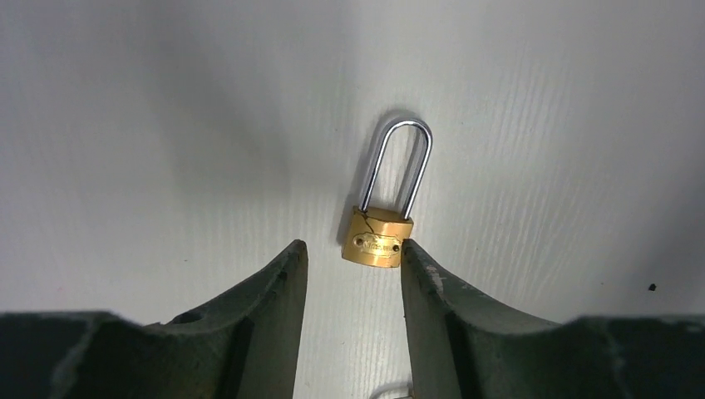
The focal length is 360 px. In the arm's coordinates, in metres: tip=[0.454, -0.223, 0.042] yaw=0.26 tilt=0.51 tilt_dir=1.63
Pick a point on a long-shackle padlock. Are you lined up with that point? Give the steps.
Long-shackle padlock: at (378, 240)
Spot straight below the gripper: (348, 220)
Error right in the picture ≈ 0.013 m
Error up in the picture ≈ -0.008 m
Picture right, in the arm's axes = (cos(yaw), sin(yaw)) = (cos(0.26), sin(0.26)) = (0.966, 0.257)
Picture up, in the arm's axes = (-sin(yaw), cos(yaw)) = (-0.257, 0.966)
Move = error right · picture right + error up · picture up = 0.013 · (0.966, 0.257) + (-0.008) · (-0.257, 0.966) = (0.015, -0.004) m
Target = tip + move = (0.454, -0.223) + (0.015, -0.004) = (0.469, -0.227) m
Distance to move = √(0.015² + (-0.004)²) = 0.016 m
Lined up (within 0.02 m)? 0.016 < 0.02, so yes
